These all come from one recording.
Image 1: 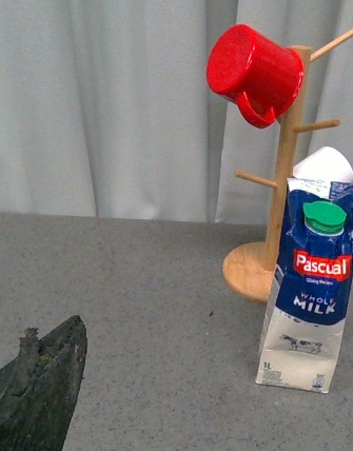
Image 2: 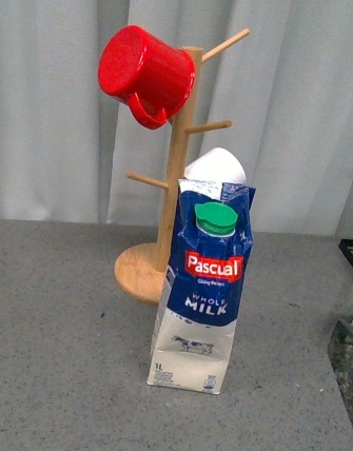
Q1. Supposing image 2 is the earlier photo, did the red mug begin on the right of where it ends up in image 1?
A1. no

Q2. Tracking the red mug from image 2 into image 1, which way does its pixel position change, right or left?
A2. right

